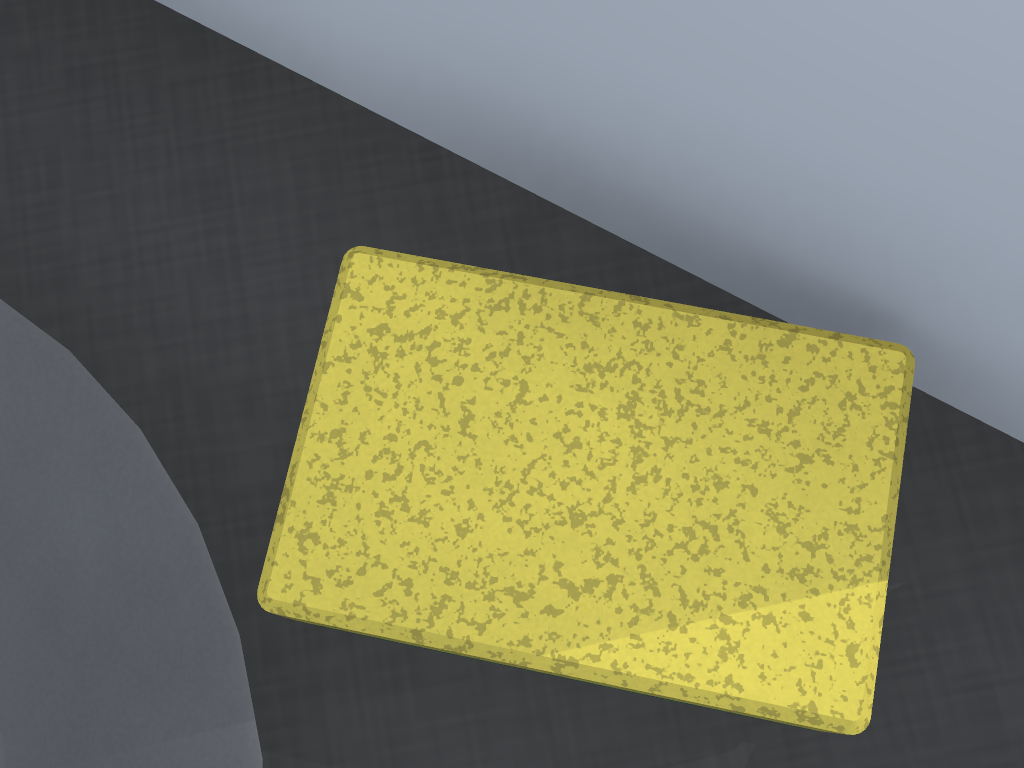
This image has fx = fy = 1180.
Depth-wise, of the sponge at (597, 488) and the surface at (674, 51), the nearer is the surface at (674, 51).
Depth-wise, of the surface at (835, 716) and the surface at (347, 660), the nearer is the surface at (835, 716).
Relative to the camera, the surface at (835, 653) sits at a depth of 6.9 in.
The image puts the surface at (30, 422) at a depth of 7.8 in.
